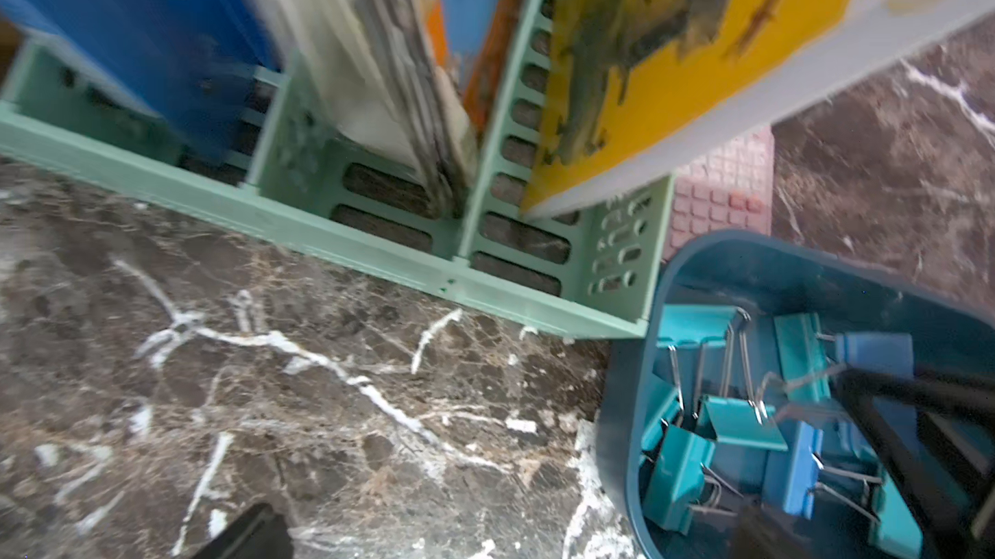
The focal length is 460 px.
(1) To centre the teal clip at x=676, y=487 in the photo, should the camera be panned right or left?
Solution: Right.
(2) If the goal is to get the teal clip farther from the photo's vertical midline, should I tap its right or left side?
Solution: Left.
